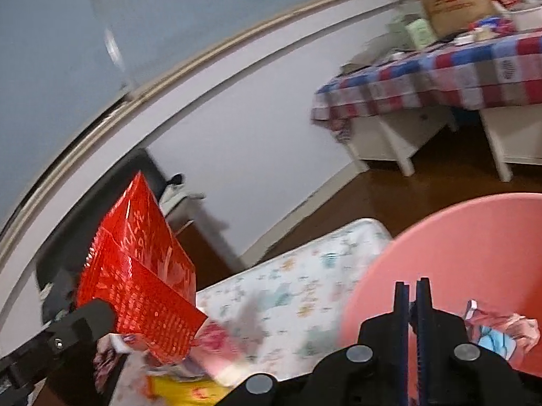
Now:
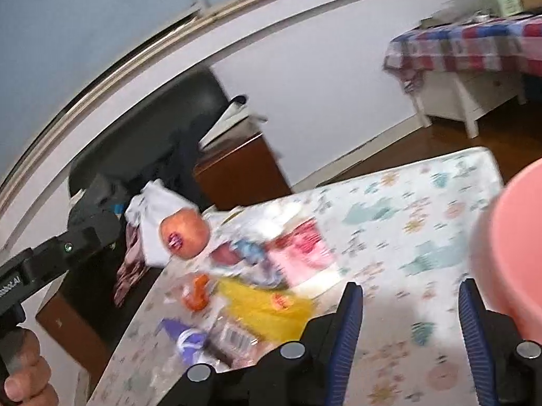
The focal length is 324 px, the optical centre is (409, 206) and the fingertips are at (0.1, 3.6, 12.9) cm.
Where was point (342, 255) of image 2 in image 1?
[252, 343]
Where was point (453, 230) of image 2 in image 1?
[335, 313]
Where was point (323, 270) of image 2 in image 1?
[234, 360]
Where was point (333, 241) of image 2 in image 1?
[246, 329]
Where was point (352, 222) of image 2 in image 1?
[260, 309]
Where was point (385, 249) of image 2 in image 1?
[283, 335]
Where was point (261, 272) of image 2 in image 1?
[184, 369]
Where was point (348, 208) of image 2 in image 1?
[257, 296]
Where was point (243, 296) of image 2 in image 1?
[171, 392]
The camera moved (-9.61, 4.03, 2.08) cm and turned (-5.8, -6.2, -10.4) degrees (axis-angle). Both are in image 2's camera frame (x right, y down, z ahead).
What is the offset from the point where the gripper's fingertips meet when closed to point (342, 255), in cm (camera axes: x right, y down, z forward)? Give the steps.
Same point in image 1: (252, 343)
Lens distortion: too large to triangulate
Estimated depth ≈ 32.4 cm
Right of the camera ≈ -6.9 cm
Down from the camera ≈ 5.0 cm
From the fingertips = (right, down, depth) - fingertips = (-6.9, 5.0, 32.4) - (0.1, 3.6, 12.9) = (-7.0, 1.4, 19.5) cm
Between the fingers? no
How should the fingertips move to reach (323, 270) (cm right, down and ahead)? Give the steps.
Same point in image 1: (234, 360)
Lens distortion: too large to triangulate
Estimated depth ≈ 28.6 cm
Right of the camera ≈ -8.0 cm
Down from the camera ≈ 5.8 cm
From the fingertips = (right, down, depth) - fingertips = (-8.0, 5.8, 28.6) - (0.1, 3.6, 12.9) = (-8.1, 2.2, 15.7) cm
Between the fingers? no
